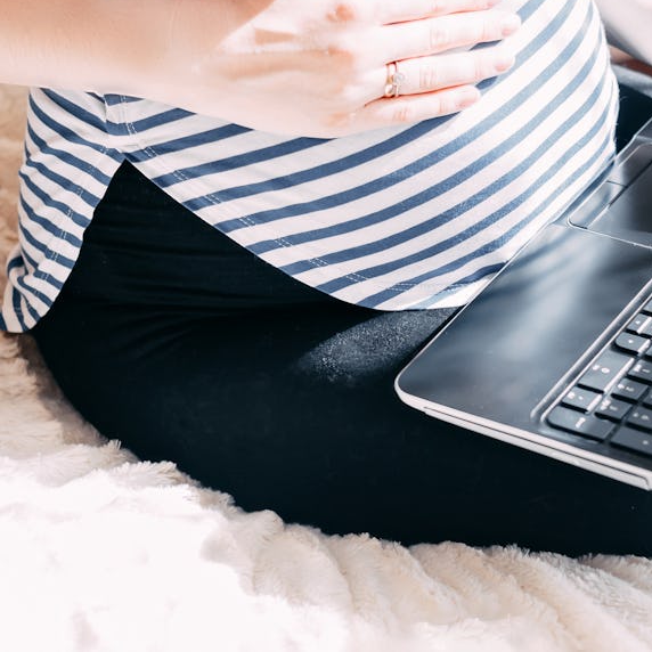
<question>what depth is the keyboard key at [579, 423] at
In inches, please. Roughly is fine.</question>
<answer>Its depth is about 36 in.</answer>
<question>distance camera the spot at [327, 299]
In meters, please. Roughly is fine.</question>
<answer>Close to 1.01 m.</answer>
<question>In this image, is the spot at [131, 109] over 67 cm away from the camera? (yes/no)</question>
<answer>Yes</answer>
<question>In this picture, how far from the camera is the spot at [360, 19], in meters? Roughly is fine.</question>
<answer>It's about 0.95 m away.</answer>
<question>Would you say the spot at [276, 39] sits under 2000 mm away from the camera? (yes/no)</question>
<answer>Yes</answer>
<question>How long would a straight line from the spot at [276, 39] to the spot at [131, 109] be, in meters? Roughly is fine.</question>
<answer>I'd say 0.08 m.</answer>
